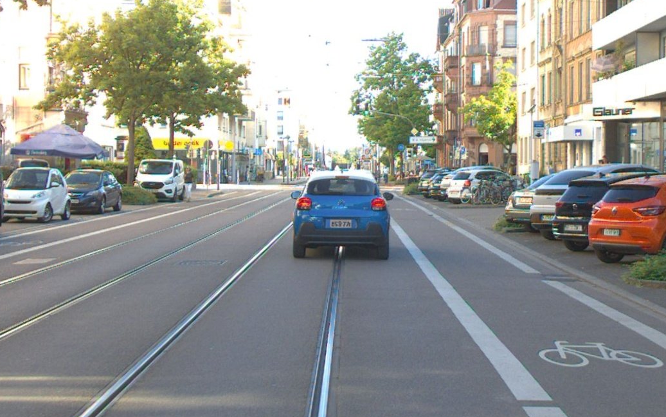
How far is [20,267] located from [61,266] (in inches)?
24.5

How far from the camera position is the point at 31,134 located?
54099 mm

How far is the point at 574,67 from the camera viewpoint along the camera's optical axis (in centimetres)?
5721

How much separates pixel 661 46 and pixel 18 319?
37216 mm

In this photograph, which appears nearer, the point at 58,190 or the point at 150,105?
the point at 58,190

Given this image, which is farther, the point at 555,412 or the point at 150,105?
the point at 150,105

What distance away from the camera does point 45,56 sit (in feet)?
178

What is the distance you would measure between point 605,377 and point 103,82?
3852 centimetres

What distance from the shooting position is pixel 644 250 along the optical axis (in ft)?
53.7

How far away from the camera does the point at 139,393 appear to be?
286 inches

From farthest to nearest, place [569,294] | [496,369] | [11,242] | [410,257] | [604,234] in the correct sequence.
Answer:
1. [11,242]
2. [410,257]
3. [604,234]
4. [569,294]
5. [496,369]

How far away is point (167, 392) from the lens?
23.9 ft

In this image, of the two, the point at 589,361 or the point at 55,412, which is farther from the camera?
the point at 589,361

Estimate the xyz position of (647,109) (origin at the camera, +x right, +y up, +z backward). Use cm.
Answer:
(1343, 401, -4372)

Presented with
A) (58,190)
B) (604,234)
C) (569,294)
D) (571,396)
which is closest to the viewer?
(571,396)

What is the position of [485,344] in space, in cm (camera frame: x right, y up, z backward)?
(136, -115, -922)

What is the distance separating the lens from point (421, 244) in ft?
71.3

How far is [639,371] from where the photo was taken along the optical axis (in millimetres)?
8145

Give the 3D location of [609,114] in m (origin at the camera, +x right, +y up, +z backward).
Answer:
(12.16, 3.94, -45.05)

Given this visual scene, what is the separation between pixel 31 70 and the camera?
5417cm

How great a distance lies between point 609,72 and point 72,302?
129 ft

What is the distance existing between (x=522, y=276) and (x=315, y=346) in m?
7.41

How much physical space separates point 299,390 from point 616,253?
459 inches
